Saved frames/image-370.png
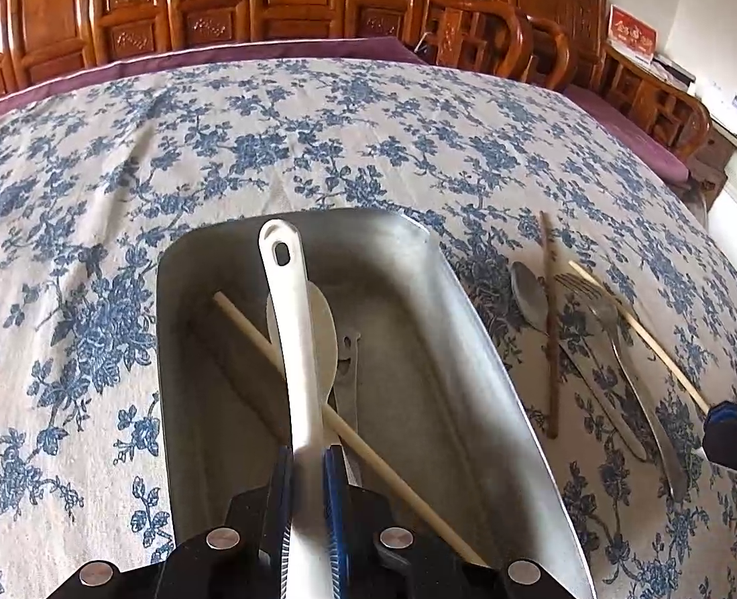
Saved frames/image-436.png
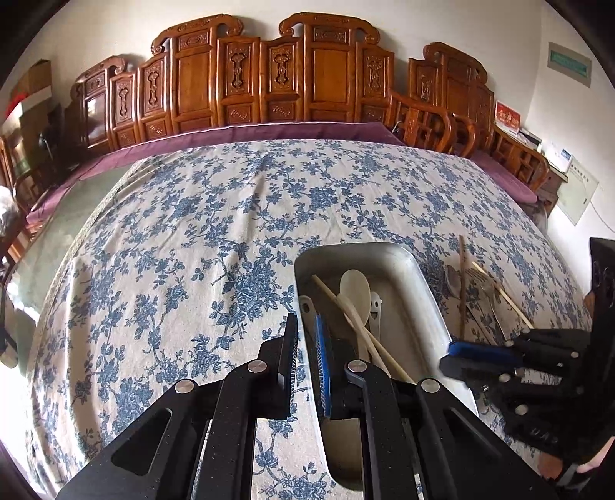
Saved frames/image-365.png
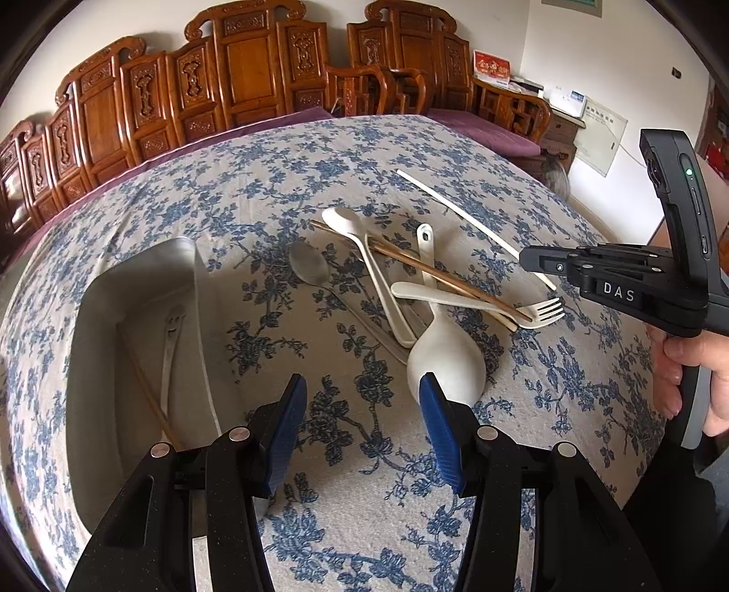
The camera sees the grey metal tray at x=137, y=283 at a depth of 18.5 cm.
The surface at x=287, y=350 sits 19.0 cm from the camera.
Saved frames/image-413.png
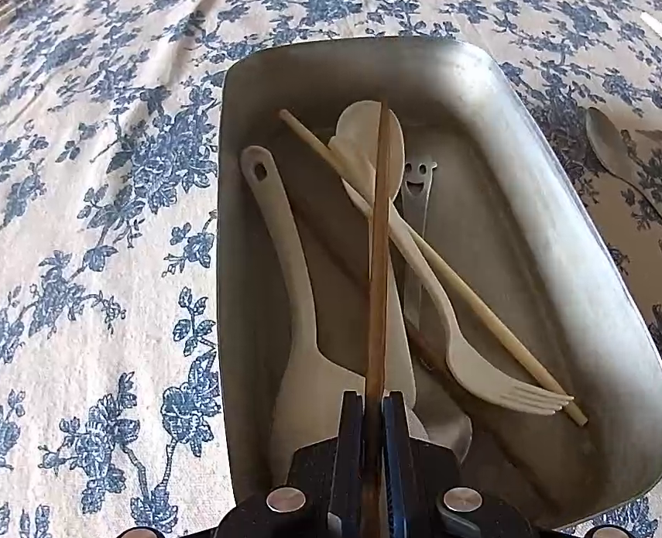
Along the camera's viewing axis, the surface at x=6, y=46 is 36.9 cm out.
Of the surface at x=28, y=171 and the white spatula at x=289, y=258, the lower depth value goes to the white spatula at x=289, y=258.
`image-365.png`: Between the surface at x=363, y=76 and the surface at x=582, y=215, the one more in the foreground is the surface at x=363, y=76.
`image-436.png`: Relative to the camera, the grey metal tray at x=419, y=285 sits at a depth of 21.1 cm.
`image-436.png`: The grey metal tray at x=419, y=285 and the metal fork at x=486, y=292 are 15.3 cm apart.
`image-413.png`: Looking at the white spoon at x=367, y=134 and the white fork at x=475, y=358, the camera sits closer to the white fork.
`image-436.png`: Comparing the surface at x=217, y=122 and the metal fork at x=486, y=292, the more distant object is the surface at x=217, y=122.
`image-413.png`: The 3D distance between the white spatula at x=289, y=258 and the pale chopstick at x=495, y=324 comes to 8.5 cm.
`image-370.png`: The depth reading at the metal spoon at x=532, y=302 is 24.7 cm.
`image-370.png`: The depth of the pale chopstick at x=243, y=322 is 18.2 cm.
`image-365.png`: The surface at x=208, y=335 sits 14.7 cm from the camera.
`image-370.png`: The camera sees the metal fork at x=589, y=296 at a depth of 27.3 cm.
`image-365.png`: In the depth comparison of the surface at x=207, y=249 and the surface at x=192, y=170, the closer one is the surface at x=207, y=249.
